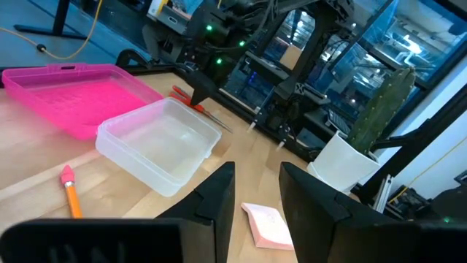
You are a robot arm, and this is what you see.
Prompt: With the gripper not moving, is it right or left that the orange pencil @ (67, 176) must go in the image to align with it?
[A] right
[B] left
Response: A

Prompt: With respect to the pink eraser @ (270, 229), is the orange pencil @ (67, 176) on the right or the left as seen in the photo?
[A] right
[B] left
Response: B

Prompt: Is 10 inches of forward travel enough to carry the fingertips beyond the point where they line up with the orange pencil @ (67, 176)?
[A] Yes
[B] No
Response: A

Prompt: The gripper should steer clear of the pink eraser @ (270, 229). Does that mean moving down or up in the image?
[A] up
[B] down
Response: A

Prompt: Looking at the frame, which way is the pink eraser @ (270, 229) from the orange pencil @ (67, 176), up or down?
[A] up
[B] down
Response: B

